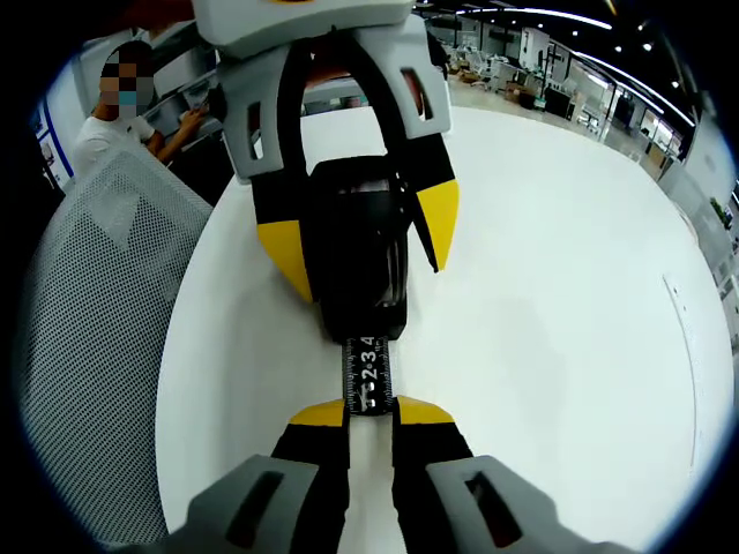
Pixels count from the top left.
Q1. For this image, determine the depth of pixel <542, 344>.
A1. 13.2 cm

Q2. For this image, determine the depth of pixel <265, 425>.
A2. 11.7 cm

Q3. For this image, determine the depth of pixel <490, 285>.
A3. 15.8 cm

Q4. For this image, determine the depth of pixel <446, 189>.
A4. 10.2 cm

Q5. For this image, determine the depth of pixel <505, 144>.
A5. 27.9 cm

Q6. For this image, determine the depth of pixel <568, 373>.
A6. 11.8 cm

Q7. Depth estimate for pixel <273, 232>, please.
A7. 10.4 cm

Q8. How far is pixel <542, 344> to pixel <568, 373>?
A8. 3.1 cm

